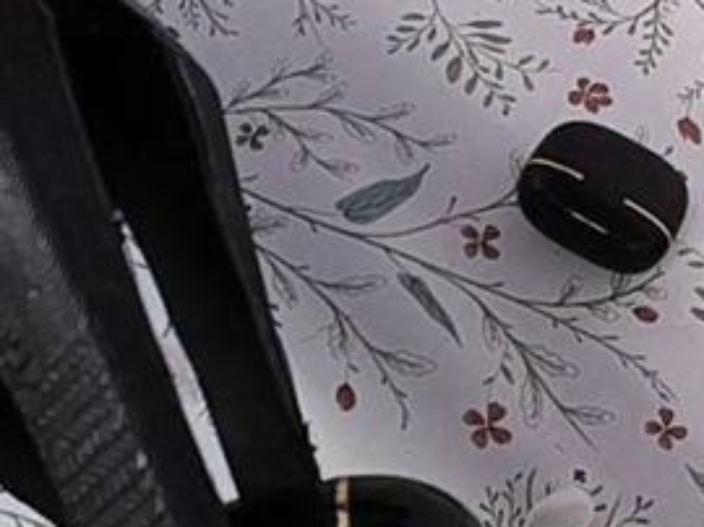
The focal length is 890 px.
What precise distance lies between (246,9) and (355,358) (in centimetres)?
15.5

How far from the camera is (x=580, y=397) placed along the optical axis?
0.257 metres

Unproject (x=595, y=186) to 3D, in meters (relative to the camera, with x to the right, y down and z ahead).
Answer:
(0.075, -0.024, 0.267)

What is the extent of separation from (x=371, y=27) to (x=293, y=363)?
0.466ft

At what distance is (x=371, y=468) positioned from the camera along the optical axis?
0.805 ft

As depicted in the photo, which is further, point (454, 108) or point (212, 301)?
point (454, 108)

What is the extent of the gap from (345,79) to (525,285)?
0.102 m

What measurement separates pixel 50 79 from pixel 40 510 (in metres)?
0.062

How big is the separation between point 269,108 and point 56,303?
0.826ft

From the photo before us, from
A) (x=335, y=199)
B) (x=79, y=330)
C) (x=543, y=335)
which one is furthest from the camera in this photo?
(x=335, y=199)

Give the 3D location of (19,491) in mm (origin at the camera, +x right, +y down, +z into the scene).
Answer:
(-44, 30, 110)

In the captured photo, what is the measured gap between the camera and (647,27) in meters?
0.339

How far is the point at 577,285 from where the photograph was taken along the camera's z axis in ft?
0.908

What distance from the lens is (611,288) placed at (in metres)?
0.276

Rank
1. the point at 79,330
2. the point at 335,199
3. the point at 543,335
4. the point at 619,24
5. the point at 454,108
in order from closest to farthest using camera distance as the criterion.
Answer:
1. the point at 79,330
2. the point at 543,335
3. the point at 335,199
4. the point at 454,108
5. the point at 619,24

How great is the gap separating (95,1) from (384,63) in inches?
9.01

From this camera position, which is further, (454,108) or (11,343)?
(454,108)

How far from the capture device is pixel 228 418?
0.105m

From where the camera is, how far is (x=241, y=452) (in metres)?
0.104

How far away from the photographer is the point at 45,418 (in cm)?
6.9

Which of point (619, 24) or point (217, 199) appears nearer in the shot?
point (217, 199)

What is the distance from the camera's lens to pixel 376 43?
33.0 centimetres

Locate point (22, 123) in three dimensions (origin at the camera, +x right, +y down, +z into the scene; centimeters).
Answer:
(-2.6, -1.1, 6.8)
